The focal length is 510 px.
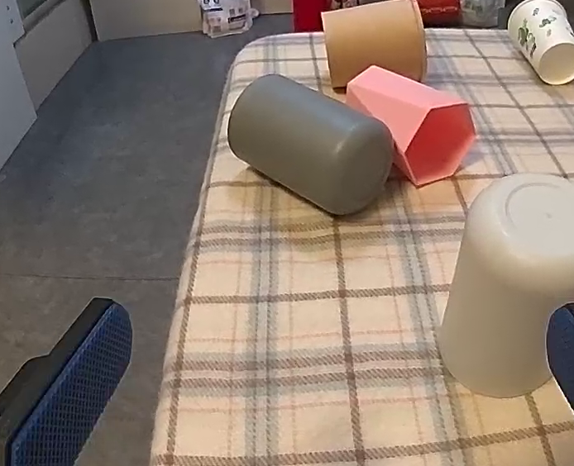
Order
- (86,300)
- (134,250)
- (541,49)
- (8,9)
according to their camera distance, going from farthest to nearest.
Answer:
1. (8,9)
2. (134,250)
3. (86,300)
4. (541,49)

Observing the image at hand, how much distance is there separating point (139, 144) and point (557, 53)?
1.136 meters

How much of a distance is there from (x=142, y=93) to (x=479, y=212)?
151.1 centimetres

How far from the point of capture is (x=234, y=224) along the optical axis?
350mm

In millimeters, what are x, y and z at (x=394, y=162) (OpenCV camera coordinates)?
(77, -50, 358)

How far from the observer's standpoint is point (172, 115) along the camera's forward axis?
56.45 inches

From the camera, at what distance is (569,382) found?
9.3cm

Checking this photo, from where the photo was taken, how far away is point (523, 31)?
45.8 cm

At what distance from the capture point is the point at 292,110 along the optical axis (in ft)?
1.082

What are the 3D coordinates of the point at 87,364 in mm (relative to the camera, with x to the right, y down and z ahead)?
(-39, 26, 92)

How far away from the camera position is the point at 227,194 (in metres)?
0.372

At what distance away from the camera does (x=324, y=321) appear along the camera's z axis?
0.289 meters

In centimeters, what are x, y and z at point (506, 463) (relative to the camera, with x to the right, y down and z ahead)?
(10.3, 11.7, 21.5)

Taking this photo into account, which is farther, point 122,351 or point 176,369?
point 176,369

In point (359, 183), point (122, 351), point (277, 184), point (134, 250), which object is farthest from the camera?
point (134, 250)

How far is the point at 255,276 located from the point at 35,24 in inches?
63.46

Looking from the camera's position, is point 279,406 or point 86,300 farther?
point 86,300

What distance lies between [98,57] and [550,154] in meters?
1.820

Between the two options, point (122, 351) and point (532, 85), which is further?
point (532, 85)

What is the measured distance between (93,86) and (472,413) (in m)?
1.687

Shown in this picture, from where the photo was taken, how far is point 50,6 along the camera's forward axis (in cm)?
157.3

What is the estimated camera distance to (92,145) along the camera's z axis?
1358 mm

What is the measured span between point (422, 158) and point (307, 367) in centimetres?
16.8
